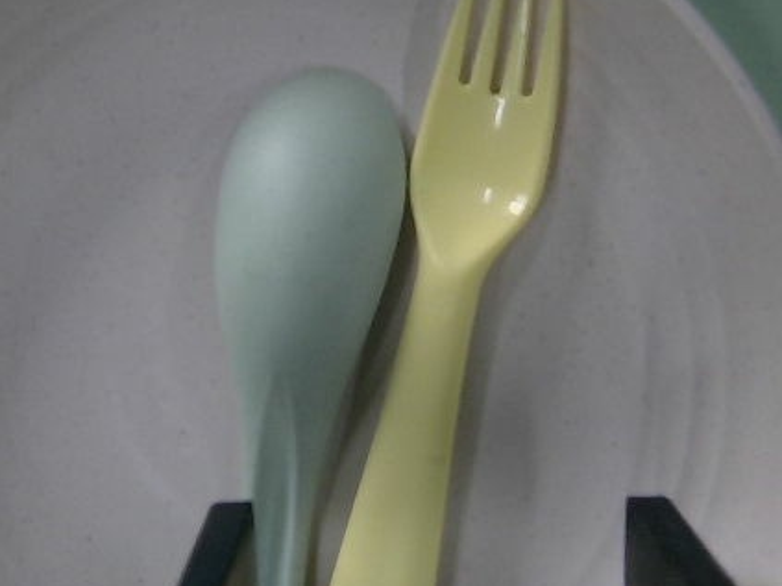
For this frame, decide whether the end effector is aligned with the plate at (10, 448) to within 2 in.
no
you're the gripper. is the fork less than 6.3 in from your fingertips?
yes
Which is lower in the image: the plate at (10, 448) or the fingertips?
the fingertips
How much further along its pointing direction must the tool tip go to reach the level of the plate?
about 0.8 in
